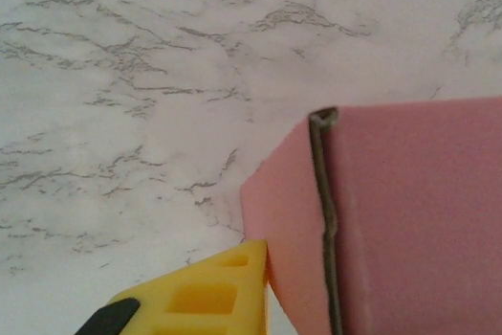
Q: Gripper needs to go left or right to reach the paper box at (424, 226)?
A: I'm going with right.
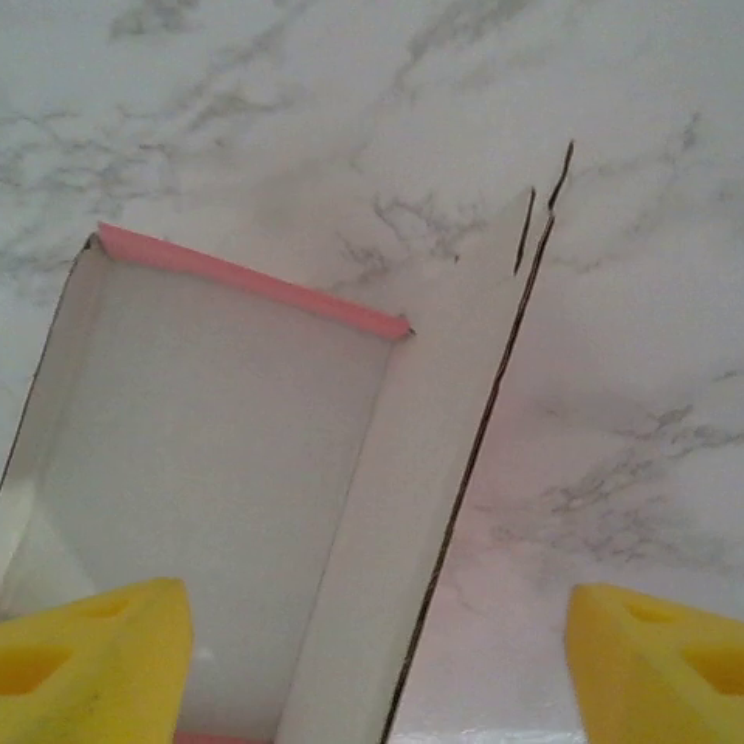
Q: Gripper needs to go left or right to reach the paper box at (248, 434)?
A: I'm going with left.
